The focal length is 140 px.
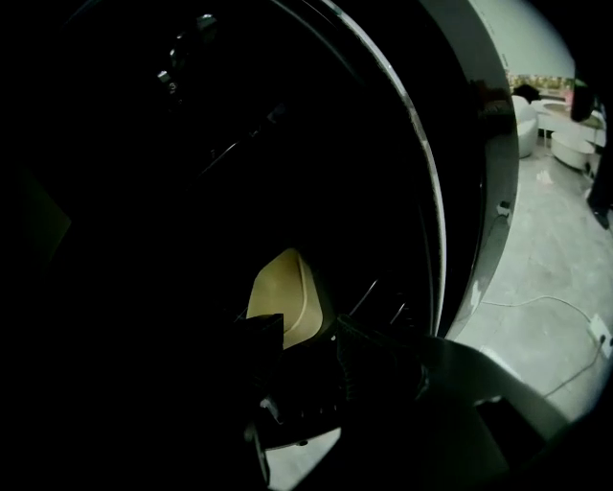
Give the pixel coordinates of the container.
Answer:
(286, 297)

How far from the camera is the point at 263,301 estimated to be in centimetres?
23.6

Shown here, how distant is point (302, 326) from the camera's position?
0.530 feet

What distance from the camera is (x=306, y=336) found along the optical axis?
0.166m

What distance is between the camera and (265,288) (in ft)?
0.833

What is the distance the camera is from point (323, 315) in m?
0.179

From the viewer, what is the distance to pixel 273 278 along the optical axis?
10.22 inches
